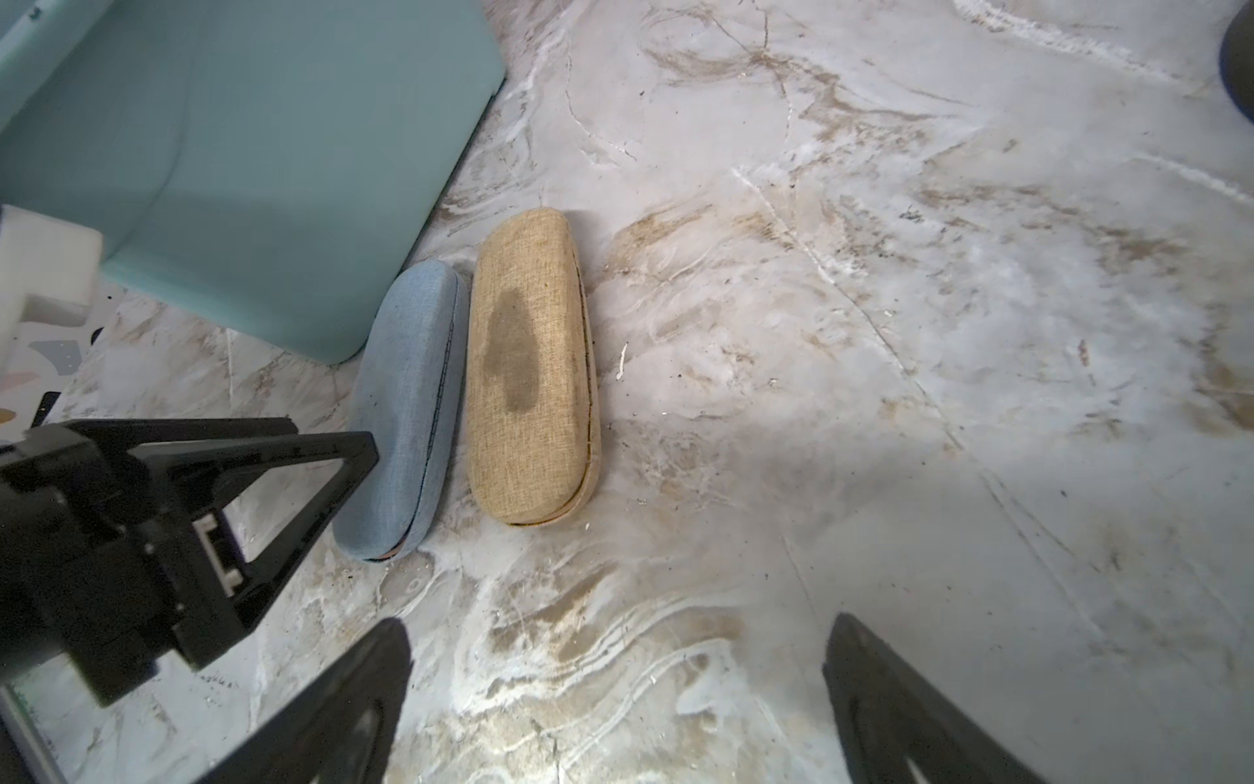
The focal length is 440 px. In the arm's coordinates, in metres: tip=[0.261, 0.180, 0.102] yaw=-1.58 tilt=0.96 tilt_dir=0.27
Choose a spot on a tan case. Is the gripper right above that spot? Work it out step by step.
Tan case: at (533, 420)
Going straight down, the gripper lands at: (703, 628)
Offset right in the picture ~ -0.063 m
Offset up in the picture ~ 0.075 m
Picture right, in the arm's axes = (cos(yaw), sin(yaw)) = (cos(-1.58), sin(-1.58)) = (-0.009, -1.000)
Picture up, in the arm's axes = (-sin(yaw), cos(yaw)) = (1.000, -0.009)
Move = offset right * picture right + offset up * picture up = -0.063 * (-0.009, -1.000) + 0.075 * (1.000, -0.009) = (0.076, 0.062) m
New position = tip + move = (0.261, 0.180) + (0.076, 0.062) = (0.337, 0.242) m
Distance to move = sqrt(0.076**2 + 0.062**2) = 0.098 m
Lined up (within 0.02 m)? 0.098 >= 0.02, so no
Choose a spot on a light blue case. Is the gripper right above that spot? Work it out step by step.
Light blue case: at (407, 396)
Going straight down, the gripper lands at: (703, 628)
Offset right in the picture ~ -0.137 m
Offset up in the picture ~ 0.096 m
Picture right, in the arm's axes = (cos(yaw), sin(yaw)) = (cos(-1.58), sin(-1.58)) = (-0.009, -1.000)
Picture up, in the arm's axes = (-sin(yaw), cos(yaw)) = (1.000, -0.009)
Move = offset right * picture right + offset up * picture up = -0.137 * (-0.009, -1.000) + 0.096 * (1.000, -0.009) = (0.097, 0.136) m
New position = tip + move = (0.261, 0.180) + (0.097, 0.136) = (0.358, 0.316) m
Distance to move = sqrt(0.097**2 + 0.136**2) = 0.167 m
Lined up (within 0.02 m)? 0.167 >= 0.02, so no
